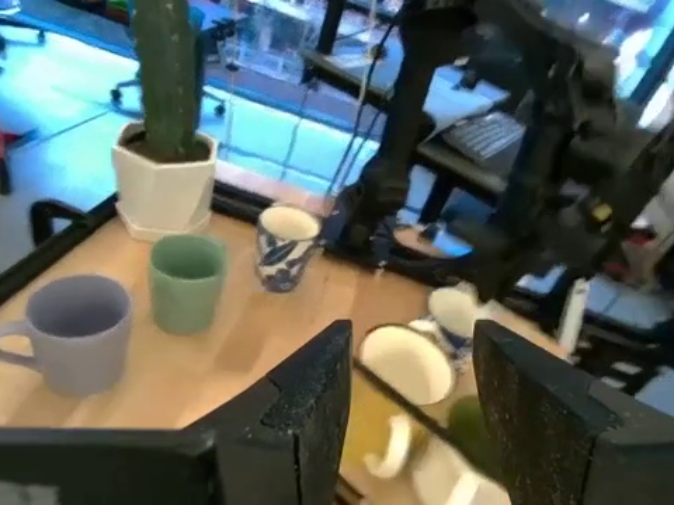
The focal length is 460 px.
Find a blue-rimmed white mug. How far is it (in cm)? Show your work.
Position in the image: (288, 226)
Opposite edges: (273, 290), (294, 206)
Size in pixels = √((294 − 273)² + (290 − 206)²) = 87 px
Real size ≈ 12.4 cm
Distance = focal length × real size ÷ size in pixels = 460 × 12.4 ÷ 87 = 65.6 cm
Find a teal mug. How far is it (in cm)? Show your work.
Position in the image: (188, 257)
Opposite edges: (188, 234), (188, 333)
Size in pixels = 333 − 234 = 99 px
Real size ≈ 12.0 cm
Distance = focal length × real size ÷ size in pixels = 460 × 12.0 ÷ 99 = 55.8 cm
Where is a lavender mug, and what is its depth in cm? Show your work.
Position in the image: (76, 323)
Opposite edges: (42, 376), (95, 275)
Size in pixels = √((95 − 42)² + (376 − 275)²) = 114 px
Real size ≈ 10.6 cm
Distance = focal length × real size ÷ size in pixels = 460 × 10.6 ÷ 114 = 42.8 cm
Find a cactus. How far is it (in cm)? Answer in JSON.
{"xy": [163, 25], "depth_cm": 51.8}
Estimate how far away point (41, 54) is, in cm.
310.3
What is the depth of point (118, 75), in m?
3.196
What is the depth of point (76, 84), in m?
2.881
